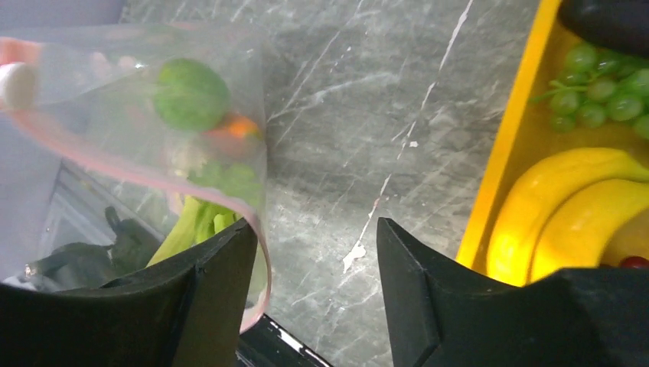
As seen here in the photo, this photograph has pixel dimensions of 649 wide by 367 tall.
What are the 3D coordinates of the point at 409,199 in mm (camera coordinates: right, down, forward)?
(79, 17, 333)

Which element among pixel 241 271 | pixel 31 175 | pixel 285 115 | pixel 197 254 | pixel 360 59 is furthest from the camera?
pixel 31 175

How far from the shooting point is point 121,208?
0.504 meters

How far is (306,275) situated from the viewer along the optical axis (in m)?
0.379

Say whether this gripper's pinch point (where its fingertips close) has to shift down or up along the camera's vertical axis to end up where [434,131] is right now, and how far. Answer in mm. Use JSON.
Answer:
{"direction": "up", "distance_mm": 68}

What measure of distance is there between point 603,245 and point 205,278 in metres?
0.247

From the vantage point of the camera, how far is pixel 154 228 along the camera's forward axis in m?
0.474

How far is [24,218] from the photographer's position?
0.561 metres

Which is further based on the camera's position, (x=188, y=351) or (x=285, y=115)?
(x=285, y=115)

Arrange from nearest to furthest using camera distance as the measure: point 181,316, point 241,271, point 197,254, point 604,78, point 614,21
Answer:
point 181,316 → point 197,254 → point 241,271 → point 614,21 → point 604,78

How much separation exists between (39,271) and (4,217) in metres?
0.324

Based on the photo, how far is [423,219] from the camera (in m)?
0.326

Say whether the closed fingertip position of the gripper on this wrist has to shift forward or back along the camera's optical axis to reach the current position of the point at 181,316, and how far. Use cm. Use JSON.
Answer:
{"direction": "back", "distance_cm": 7.4}

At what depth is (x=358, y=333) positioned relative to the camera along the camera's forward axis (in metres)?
0.352

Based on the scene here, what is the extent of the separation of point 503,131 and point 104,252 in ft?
1.406

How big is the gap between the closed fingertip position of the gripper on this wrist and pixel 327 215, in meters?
0.221

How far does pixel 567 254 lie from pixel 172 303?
9.68 inches

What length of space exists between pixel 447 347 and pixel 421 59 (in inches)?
12.38

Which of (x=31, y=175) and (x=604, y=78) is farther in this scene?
(x=31, y=175)

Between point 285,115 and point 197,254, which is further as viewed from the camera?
point 285,115

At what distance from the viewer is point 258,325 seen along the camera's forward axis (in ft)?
1.325

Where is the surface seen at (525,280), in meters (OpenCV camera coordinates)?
(0.141, 0.072, 0.238)

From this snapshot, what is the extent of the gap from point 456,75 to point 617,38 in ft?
0.390

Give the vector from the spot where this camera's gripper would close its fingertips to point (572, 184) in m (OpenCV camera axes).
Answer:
(0.174, -0.017, 0.080)

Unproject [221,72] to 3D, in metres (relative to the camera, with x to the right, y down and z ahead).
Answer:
(-0.133, -0.135, 0.405)

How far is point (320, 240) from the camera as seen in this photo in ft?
1.222

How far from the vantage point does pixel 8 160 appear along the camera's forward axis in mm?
513
